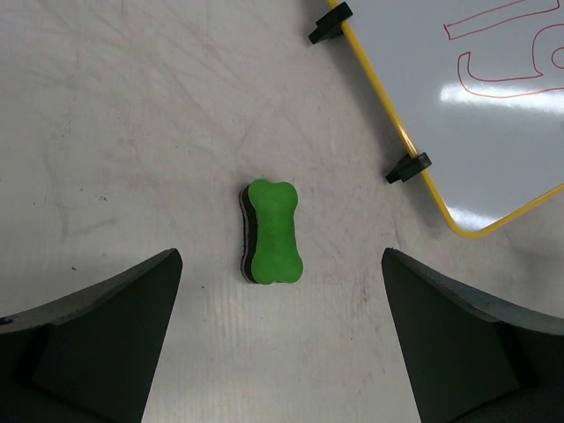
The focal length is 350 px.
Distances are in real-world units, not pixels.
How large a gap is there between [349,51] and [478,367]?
31.8 cm

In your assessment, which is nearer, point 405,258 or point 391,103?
point 405,258

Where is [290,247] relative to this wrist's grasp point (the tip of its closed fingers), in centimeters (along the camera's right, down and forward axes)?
(0.6, 0.4, 9.0)

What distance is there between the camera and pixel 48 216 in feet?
0.609

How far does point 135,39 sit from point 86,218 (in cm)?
12.2

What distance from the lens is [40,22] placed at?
0.653ft

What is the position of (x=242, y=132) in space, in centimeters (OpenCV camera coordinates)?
(-3.0, -6.2, 25.4)

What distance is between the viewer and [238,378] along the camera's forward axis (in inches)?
8.79

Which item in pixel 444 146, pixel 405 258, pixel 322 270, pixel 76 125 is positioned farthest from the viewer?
pixel 444 146

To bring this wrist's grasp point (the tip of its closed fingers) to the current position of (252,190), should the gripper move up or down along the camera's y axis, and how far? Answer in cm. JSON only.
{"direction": "up", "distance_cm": 3.5}

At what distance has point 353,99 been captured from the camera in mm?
322

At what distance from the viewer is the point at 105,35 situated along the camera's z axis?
0.216 metres

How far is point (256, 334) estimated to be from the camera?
9.25 inches

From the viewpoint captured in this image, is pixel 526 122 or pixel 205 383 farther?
pixel 526 122

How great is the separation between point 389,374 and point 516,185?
20.4 centimetres

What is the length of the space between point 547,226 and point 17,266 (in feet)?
1.893

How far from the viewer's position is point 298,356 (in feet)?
0.812

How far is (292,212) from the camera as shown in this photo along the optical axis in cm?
24.5

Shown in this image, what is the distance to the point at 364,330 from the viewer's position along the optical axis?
281 mm

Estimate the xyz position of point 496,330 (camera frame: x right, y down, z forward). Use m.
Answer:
(0.044, 0.023, 0.070)

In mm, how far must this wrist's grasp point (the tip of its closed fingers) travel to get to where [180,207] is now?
101

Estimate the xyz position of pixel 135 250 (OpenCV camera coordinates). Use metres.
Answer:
(-0.088, 0.020, 0.205)

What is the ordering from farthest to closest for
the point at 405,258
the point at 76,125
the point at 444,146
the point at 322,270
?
the point at 444,146 → the point at 322,270 → the point at 76,125 → the point at 405,258

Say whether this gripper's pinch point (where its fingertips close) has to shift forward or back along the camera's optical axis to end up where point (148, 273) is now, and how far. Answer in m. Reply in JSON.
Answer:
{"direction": "back", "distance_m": 0.033}

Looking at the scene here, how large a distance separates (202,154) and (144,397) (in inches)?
6.25

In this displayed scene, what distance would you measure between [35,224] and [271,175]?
0.495 ft

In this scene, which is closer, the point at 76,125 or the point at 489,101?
the point at 76,125
